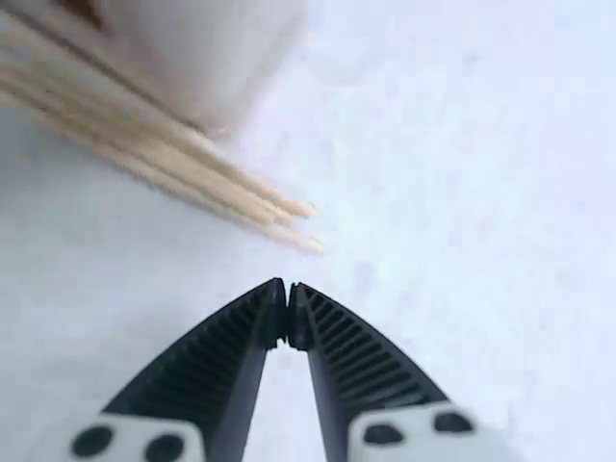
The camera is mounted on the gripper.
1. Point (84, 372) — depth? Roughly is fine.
Looks like 17cm.
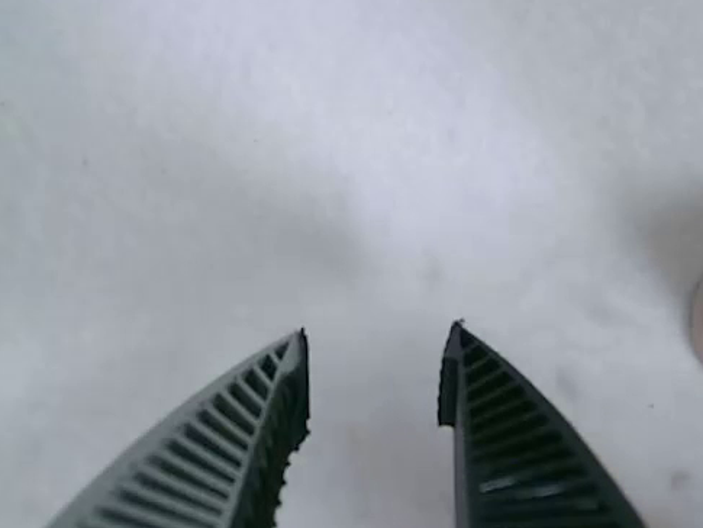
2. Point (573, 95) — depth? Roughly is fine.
Looks like 16cm.
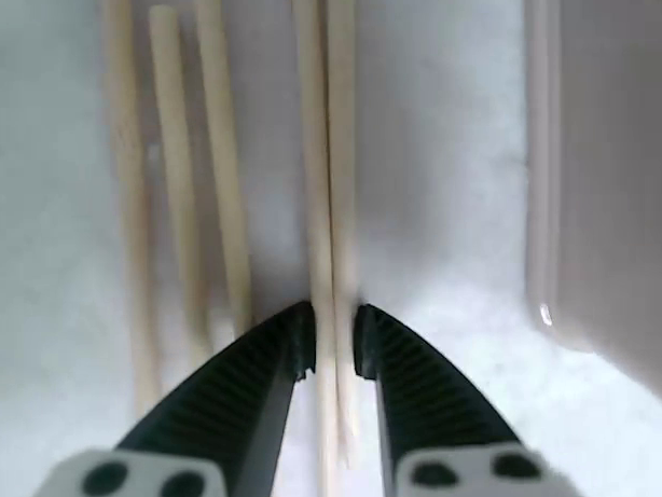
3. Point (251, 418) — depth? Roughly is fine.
Looks like 9cm.
